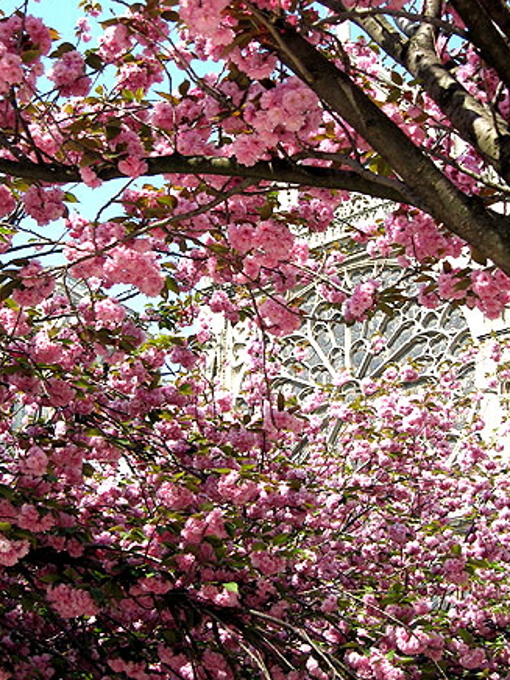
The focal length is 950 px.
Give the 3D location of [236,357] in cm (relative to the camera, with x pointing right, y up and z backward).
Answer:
(-31, -30, -1594)

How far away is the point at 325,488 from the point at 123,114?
150 inches

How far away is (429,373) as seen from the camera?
1300 centimetres

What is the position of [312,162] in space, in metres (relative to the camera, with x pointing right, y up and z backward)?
(0.26, 0.80, -4.27)

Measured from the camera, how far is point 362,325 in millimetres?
14630

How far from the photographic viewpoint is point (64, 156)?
13.0ft

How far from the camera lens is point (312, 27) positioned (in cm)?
288

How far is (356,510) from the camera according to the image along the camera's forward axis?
7764mm

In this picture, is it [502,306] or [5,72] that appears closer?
[5,72]

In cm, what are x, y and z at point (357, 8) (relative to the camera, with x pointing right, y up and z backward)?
(36, 116, -329)

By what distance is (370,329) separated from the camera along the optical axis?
14.7 metres

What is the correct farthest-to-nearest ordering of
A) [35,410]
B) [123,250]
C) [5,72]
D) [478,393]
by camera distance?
[478,393] > [35,410] > [123,250] > [5,72]

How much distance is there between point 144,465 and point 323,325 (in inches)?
369

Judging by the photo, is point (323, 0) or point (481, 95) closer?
point (323, 0)

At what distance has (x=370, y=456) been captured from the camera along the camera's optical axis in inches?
322

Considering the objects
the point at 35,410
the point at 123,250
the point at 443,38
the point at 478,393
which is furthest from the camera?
the point at 478,393

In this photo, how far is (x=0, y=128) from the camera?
3785mm

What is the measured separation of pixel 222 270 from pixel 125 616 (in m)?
1.83

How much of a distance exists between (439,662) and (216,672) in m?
1.28

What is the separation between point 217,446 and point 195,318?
2.29 m

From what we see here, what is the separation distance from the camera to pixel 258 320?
4.86 m

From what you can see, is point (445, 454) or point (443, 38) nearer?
point (443, 38)

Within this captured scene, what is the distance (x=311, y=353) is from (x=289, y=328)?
1038 cm
